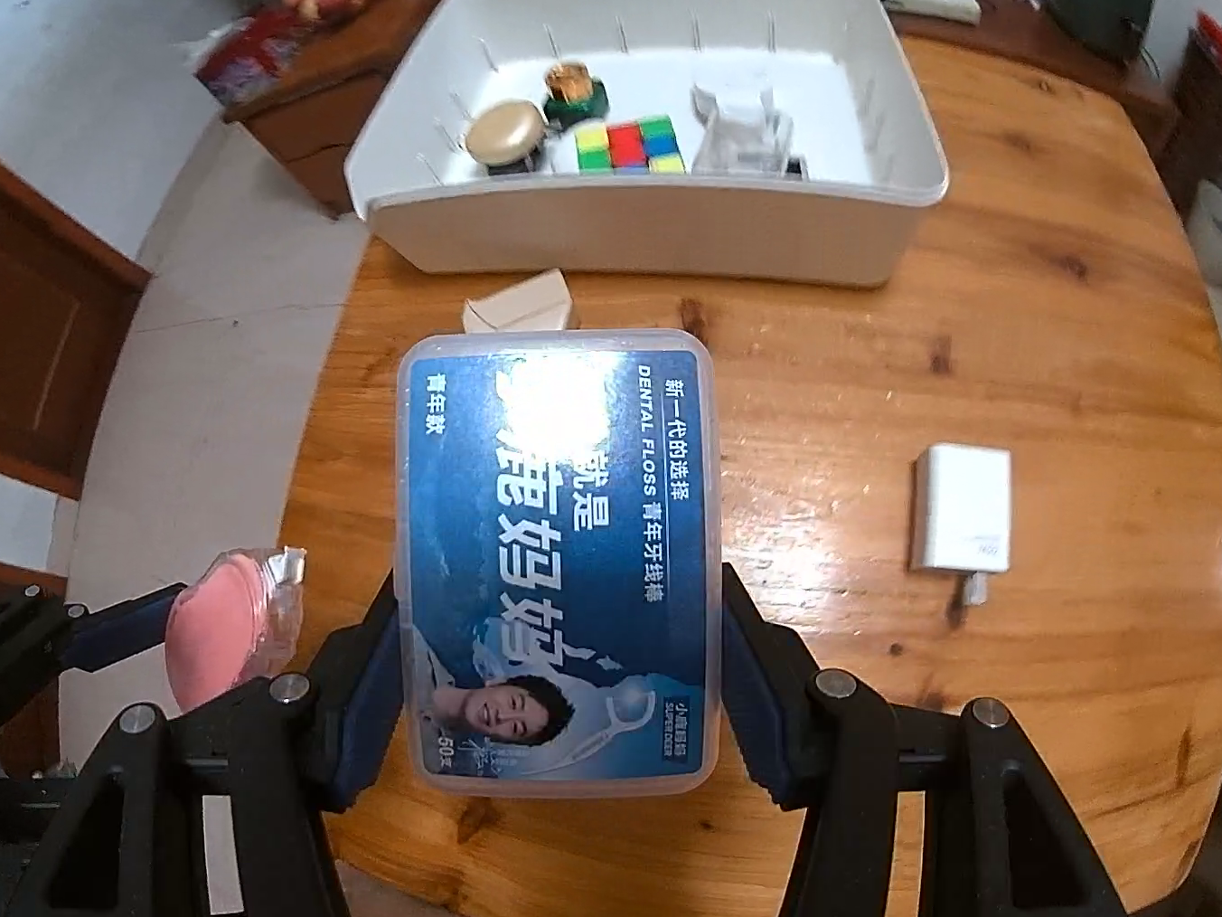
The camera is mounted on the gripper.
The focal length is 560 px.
If the colour cube at (643,145) were shoved sideways into the white charger, which side of the colour cube at (643,145) would take the hit, right or left, as the camera sees it?
right
With the camera turned upside down around its lens axis, which side of the white charger would the colour cube at (643,145) be on, right or left?
right
Looking from the bottom of the picture upward, is the white charger seen later than the colour cube at (643,145)?
no
For a loop over y counting down from height-1 in top-left-origin pixel coordinates, which is reached first, the colour cube at (643,145) or the white charger?
the white charger
